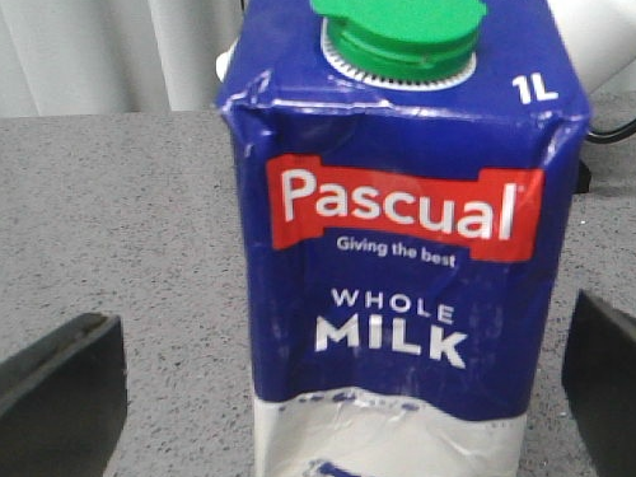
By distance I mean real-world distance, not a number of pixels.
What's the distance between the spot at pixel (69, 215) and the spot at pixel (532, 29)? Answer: Approx. 38 centimetres.
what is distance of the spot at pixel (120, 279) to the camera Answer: Approx. 39 centimetres.
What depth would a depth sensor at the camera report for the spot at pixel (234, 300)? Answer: Approx. 36 centimetres.
